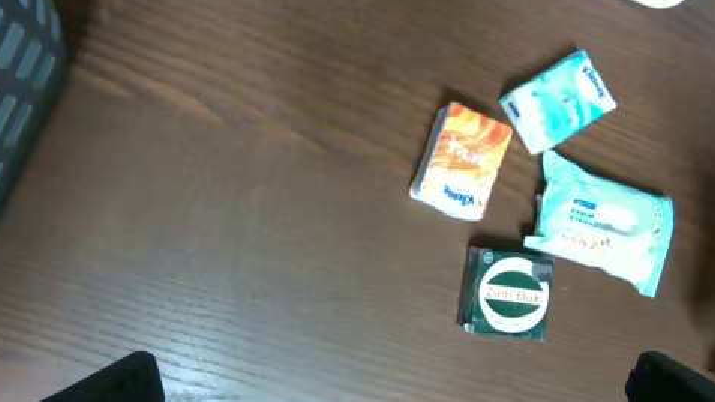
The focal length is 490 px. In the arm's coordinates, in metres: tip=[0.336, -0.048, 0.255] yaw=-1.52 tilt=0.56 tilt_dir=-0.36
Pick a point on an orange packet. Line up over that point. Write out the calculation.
Orange packet: at (468, 141)
Where the gripper would land: (299, 273)
Gap right in the image ≈ 0.115 m
Gap up in the image ≈ 0.096 m
Image right, in the arm's axes = (cos(yaw), sin(yaw)) = (cos(-1.52), sin(-1.52)) = (0.051, -0.999)
Image up, in the arm's axes = (-sin(yaw), cos(yaw)) = (0.999, 0.051)
Move = gap right × image right + gap up × image up = 0.115 × (0.051, -0.999) + 0.096 × (0.999, 0.051) = (0.102, -0.110) m
Target = tip + move = (0.336, -0.048) + (0.102, -0.110) = (0.438, -0.158) m
Length of the move = √(0.102² + (-0.110)²) = 0.150 m
Already lined up (within 0.02 m)? 0.150 ≥ 0.02, so no
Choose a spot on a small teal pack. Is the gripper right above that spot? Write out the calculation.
Small teal pack: at (561, 101)
Where the gripper would land: (299, 273)
Gap right in the image ≈ 0.190 m
Gap up in the image ≈ 0.131 m
Image right, in the arm's axes = (cos(yaw), sin(yaw)) = (cos(-1.52), sin(-1.52)) = (0.051, -0.999)
Image up, in the arm's axes = (-sin(yaw), cos(yaw)) = (0.999, 0.051)
Move = gap right × image right + gap up × image up = 0.190 × (0.051, -0.999) + 0.131 × (0.999, 0.051) = (0.141, -0.183) m
Target = tip + move = (0.336, -0.048) + (0.141, -0.183) = (0.477, -0.231) m
Length of the move = √(0.141² + (-0.183)²) = 0.231 m
Lined up (within 0.02 m)? 0.231 ≥ 0.02, so no
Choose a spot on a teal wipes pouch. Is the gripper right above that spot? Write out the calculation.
Teal wipes pouch: at (604, 222)
Where the gripper would land: (299, 273)
Gap right in the image ≈ 0.225 m
Gap up in the image ≈ 0.040 m
Image right, in the arm's axes = (cos(yaw), sin(yaw)) = (cos(-1.52), sin(-1.52)) = (0.051, -0.999)
Image up, in the arm's axes = (-sin(yaw), cos(yaw)) = (0.999, 0.051)
Move = gap right × image right + gap up × image up = 0.225 × (0.051, -0.999) + 0.040 × (0.999, 0.051) = (0.051, -0.223) m
Target = tip + move = (0.336, -0.048) + (0.051, -0.223) = (0.387, -0.271) m
Length of the move = √(0.051² + (-0.223)²) = 0.229 m
Lined up (within 0.02 m)? 0.229 ≥ 0.02, so no
